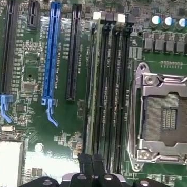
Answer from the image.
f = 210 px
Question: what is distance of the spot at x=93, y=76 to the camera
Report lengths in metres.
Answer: 0.197

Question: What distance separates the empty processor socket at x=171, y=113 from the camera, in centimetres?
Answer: 20.2

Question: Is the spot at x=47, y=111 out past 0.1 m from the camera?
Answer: Yes

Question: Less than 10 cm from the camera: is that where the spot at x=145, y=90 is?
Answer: No

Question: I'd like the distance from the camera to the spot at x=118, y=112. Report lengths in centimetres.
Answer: 19.9

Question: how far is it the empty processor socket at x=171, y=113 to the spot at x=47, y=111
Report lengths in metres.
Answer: 0.116

